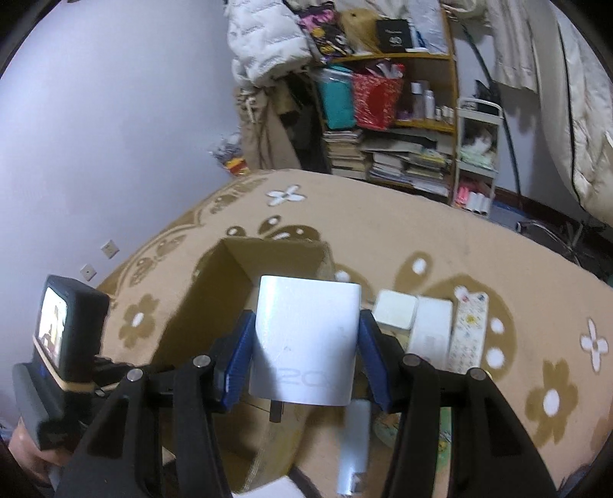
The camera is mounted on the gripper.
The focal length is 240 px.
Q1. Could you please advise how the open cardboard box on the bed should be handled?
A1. Hold it gently by its sides and avoid squeezing hard, as the cardboard could crush or bend.

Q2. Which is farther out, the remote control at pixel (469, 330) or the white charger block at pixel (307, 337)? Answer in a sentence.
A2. The farther one is the remote control.

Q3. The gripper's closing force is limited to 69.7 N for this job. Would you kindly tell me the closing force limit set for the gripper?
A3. It is 69.7 N.

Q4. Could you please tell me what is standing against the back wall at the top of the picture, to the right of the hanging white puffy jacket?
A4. It is a shelf unit filled with bags, bottles and stacks of papers.

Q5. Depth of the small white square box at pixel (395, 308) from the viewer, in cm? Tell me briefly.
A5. Roughly 26.7 cm from the viewpoint.

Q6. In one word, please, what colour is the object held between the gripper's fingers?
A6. White

